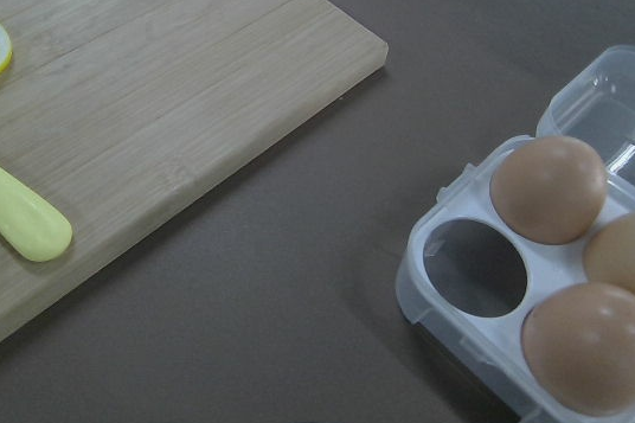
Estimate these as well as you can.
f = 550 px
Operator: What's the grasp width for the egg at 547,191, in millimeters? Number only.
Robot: 45
